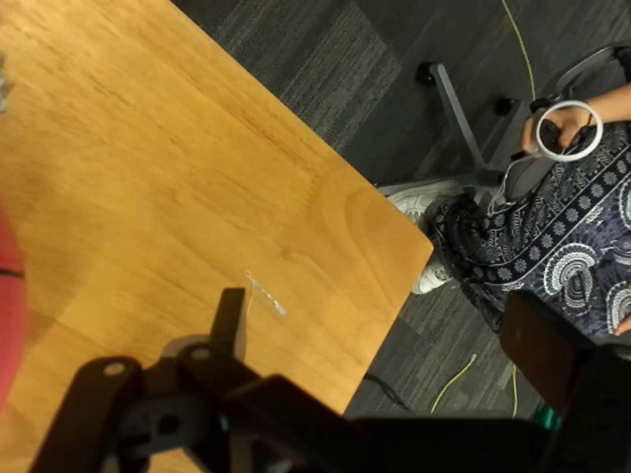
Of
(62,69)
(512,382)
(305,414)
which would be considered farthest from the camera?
(512,382)

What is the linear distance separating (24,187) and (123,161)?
0.039 meters

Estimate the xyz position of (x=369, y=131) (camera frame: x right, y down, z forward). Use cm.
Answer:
(15.1, -30.0, 139.5)

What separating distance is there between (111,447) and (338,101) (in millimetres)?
1313

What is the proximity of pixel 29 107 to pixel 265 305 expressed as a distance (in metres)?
0.141

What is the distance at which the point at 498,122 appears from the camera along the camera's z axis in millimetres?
1649

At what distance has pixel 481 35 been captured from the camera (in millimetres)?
1538

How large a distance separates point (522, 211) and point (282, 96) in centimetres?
63.5

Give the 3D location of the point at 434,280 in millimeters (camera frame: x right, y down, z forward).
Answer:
(345, 128, 1436)

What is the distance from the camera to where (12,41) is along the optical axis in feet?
0.566

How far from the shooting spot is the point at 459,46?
1499 millimetres

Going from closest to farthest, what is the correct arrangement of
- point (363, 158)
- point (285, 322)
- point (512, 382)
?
1. point (285, 322)
2. point (363, 158)
3. point (512, 382)

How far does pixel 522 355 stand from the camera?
0.501 feet

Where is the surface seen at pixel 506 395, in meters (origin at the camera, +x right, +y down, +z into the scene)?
(0.730, 0.611, 1.900)

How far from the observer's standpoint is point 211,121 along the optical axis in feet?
0.720

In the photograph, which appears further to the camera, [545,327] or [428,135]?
[428,135]

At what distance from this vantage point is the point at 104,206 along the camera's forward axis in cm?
20.1

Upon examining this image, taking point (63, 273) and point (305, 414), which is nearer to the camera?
point (305, 414)

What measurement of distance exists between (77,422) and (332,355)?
0.684 feet

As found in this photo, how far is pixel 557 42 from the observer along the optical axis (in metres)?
1.731

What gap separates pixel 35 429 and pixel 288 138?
176 mm

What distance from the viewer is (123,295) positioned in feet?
0.695

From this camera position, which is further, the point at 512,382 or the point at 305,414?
the point at 512,382
